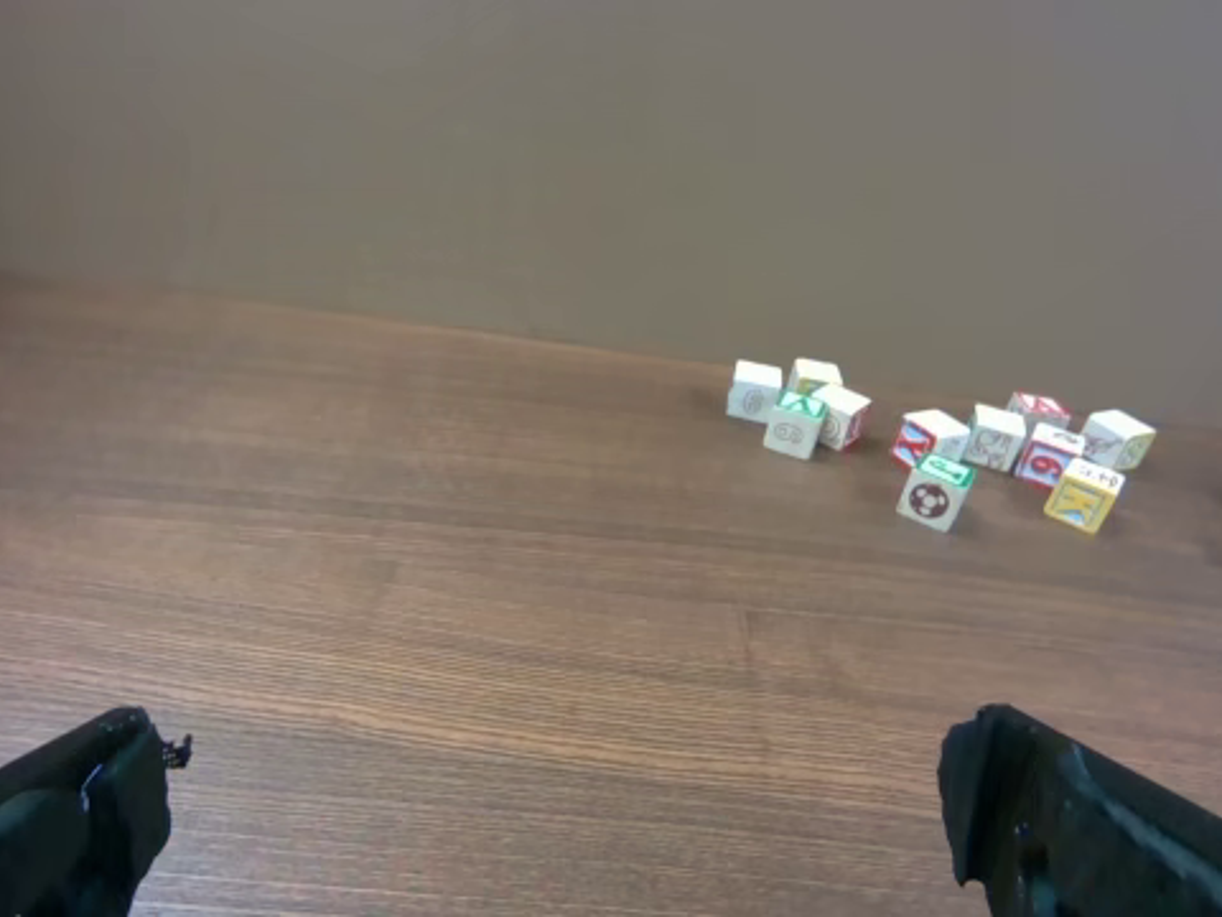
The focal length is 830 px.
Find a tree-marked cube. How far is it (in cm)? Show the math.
Location: (1083, 497)
Endpoints: (1070, 524), (1099, 464)
Apparent size = sqrt((1099 - 1070)**2 + (524 - 464)**2) = 67 px
Real size ~ 3.9 cm
Depth = focal length * real size / apparent size = 830 * 3.9 / 67 = 48.3 cm
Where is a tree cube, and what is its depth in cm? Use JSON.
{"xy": [999, 436], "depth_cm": 52.0}
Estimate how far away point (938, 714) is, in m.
0.344
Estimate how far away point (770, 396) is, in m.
0.538
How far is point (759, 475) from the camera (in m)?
0.493
